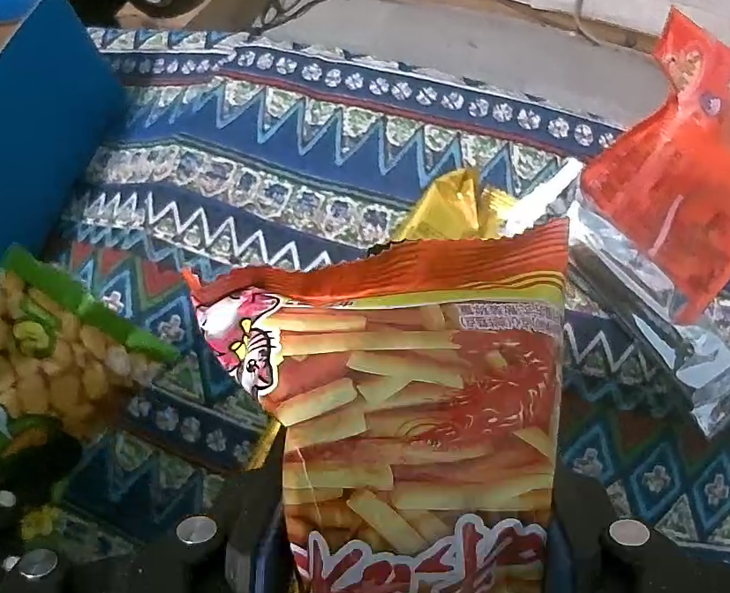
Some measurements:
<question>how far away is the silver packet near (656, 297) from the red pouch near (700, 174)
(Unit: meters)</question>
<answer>0.062</answer>
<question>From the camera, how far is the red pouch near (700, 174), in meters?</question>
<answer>0.205</answer>
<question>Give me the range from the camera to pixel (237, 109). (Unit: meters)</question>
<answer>0.290</answer>
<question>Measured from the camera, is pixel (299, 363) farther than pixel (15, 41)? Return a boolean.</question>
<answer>False</answer>
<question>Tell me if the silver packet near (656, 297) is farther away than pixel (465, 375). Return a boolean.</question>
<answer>True</answer>
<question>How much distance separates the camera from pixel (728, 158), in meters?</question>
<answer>0.200</answer>
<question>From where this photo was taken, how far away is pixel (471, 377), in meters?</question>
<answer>0.088</answer>
